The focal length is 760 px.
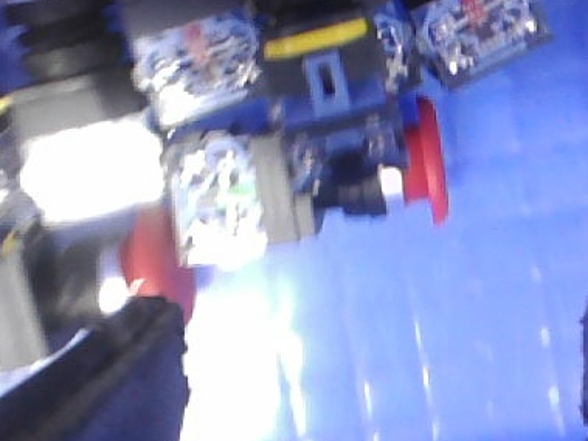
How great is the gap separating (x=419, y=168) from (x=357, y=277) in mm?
60

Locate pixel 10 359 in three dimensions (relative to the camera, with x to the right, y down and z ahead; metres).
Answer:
(-0.074, 0.036, 0.214)

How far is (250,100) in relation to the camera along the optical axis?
0.198m

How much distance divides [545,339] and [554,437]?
0.116ft

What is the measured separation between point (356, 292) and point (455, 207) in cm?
4.4

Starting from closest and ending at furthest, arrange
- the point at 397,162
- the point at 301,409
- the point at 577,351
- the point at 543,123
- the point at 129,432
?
the point at 129,432, the point at 397,162, the point at 543,123, the point at 577,351, the point at 301,409

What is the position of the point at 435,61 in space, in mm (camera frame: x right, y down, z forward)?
(36, -40, 190)

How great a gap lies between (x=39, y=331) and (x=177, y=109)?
2.75 inches

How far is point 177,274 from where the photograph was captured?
222mm

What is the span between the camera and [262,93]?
0.638ft

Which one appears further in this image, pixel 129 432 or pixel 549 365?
pixel 549 365

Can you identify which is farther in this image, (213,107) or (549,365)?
(549,365)

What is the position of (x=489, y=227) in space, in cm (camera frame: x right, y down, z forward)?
(5.9, 0.2, 22.7)

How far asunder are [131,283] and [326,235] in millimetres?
61

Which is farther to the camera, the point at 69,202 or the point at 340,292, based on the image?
the point at 340,292

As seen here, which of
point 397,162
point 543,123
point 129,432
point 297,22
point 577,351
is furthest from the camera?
point 577,351

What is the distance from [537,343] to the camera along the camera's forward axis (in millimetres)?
238

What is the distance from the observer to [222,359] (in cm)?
25.9

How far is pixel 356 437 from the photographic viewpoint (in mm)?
260

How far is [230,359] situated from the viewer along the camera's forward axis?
25.9cm

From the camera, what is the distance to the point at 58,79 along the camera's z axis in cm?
19.6

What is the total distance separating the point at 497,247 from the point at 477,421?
61 millimetres

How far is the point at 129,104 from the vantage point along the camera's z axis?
0.199 m
